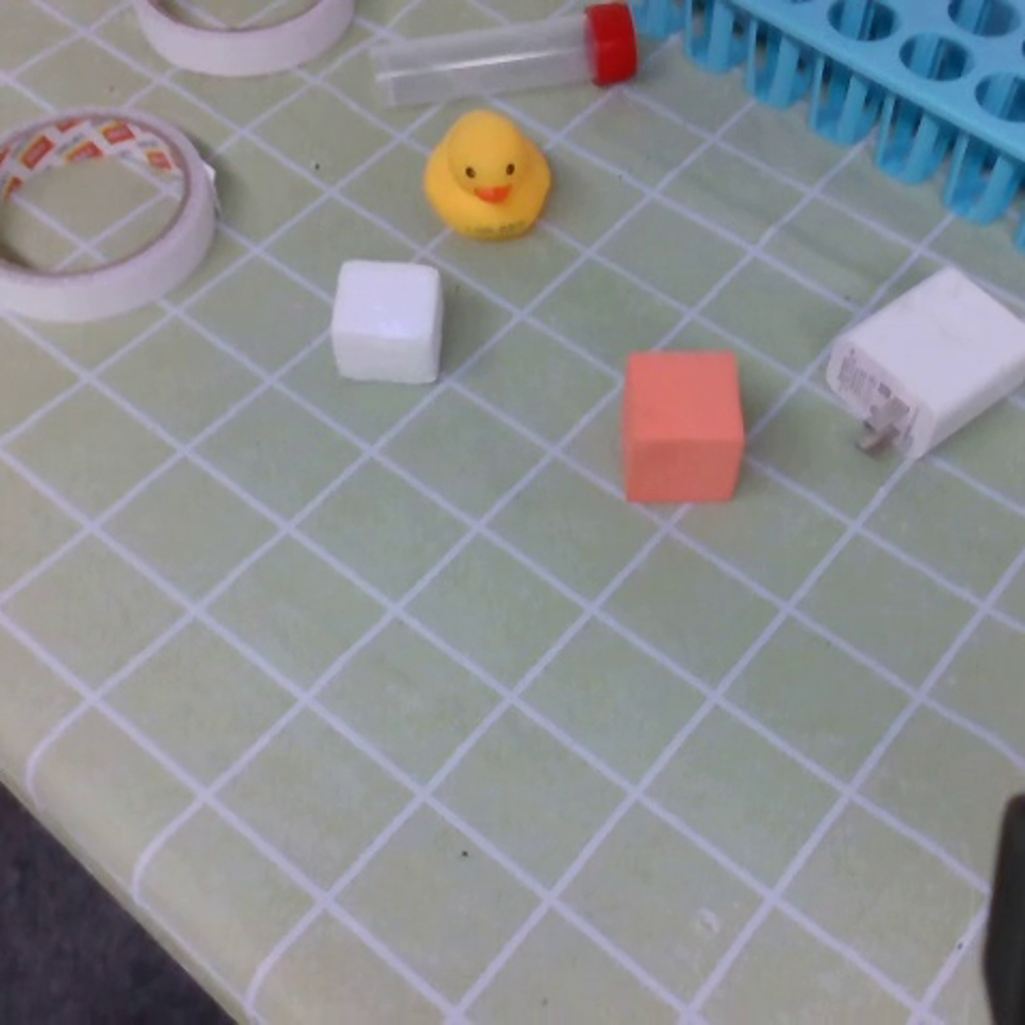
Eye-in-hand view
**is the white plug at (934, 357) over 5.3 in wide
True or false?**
False

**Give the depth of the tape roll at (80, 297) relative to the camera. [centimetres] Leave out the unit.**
47.7

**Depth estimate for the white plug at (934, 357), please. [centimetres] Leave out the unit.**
44.8

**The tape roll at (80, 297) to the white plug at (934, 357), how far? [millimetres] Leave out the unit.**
308

